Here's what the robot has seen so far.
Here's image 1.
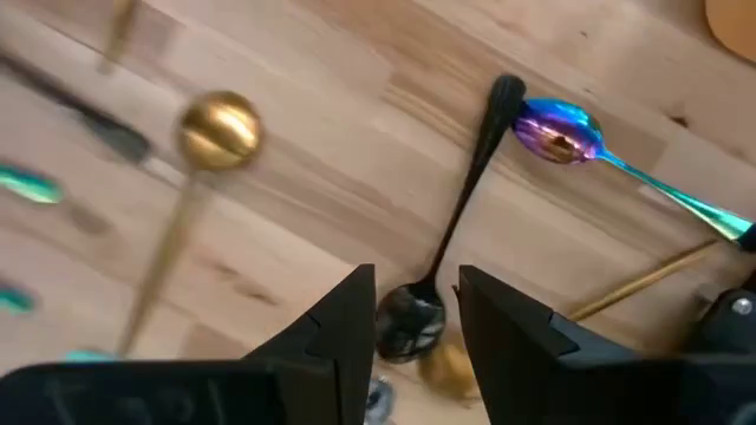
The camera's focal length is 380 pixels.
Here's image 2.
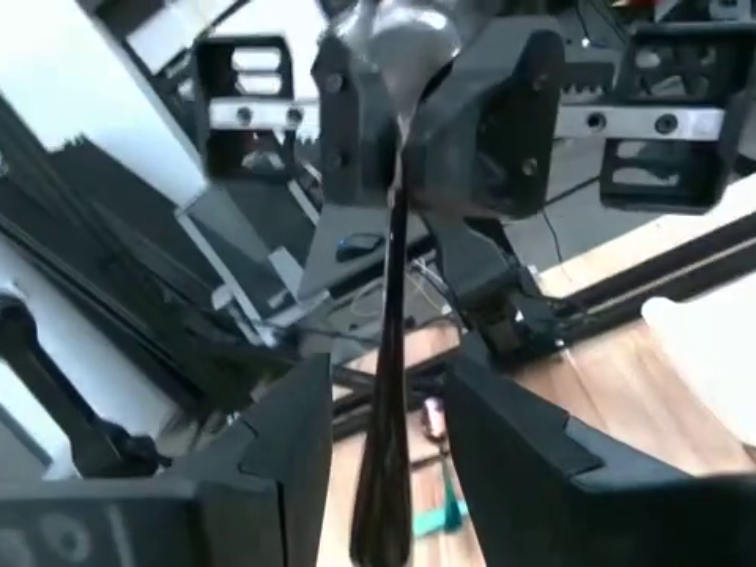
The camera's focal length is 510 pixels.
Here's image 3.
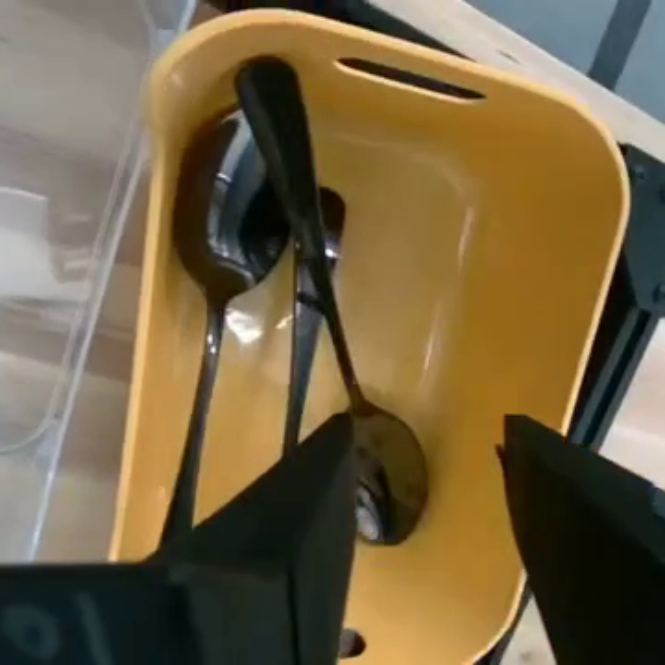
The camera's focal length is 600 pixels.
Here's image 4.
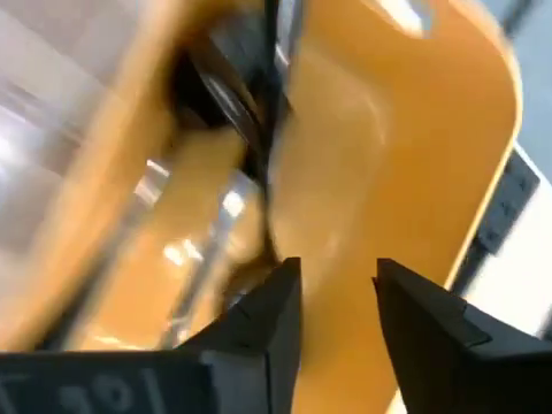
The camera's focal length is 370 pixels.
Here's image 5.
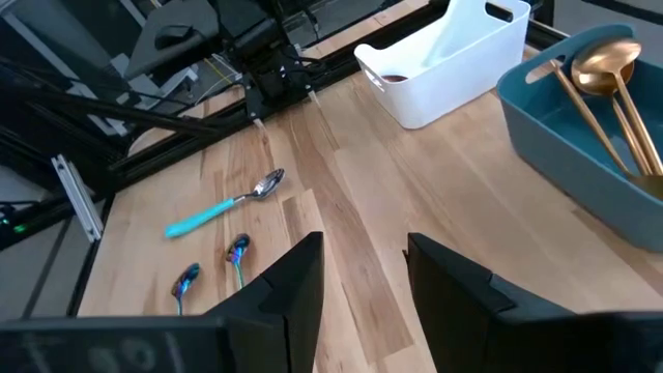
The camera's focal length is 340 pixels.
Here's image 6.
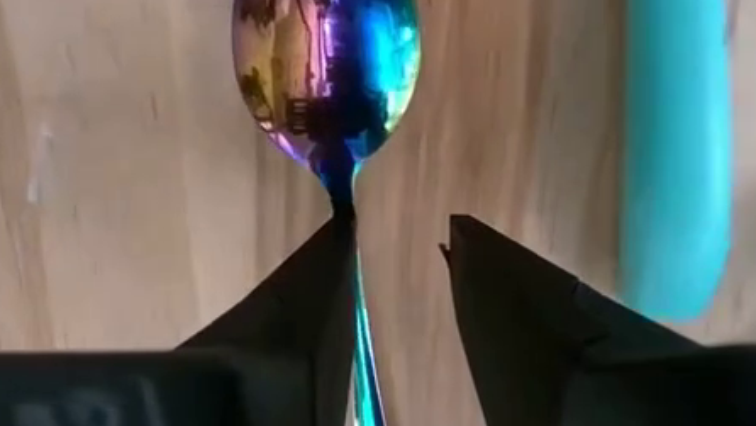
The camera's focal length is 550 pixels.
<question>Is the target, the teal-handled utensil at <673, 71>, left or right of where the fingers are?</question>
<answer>Right.</answer>
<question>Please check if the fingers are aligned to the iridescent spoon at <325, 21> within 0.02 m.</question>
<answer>No.</answer>
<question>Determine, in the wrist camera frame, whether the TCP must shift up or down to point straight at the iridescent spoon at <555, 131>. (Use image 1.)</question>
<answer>Up.</answer>
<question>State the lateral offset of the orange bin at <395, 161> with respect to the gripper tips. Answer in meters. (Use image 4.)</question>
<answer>Right 0.031 m.</answer>
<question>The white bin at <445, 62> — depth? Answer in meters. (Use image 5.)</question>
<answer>Roughly 0.386 m.</answer>
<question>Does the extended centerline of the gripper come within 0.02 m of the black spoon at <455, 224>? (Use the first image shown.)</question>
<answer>No.</answer>
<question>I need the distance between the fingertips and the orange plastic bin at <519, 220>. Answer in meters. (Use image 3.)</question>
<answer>Roughly 0.134 m.</answer>
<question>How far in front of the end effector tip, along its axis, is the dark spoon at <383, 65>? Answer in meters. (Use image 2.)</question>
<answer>Roughly 0.079 m.</answer>
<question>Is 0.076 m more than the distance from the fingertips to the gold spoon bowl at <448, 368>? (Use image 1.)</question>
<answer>No.</answer>
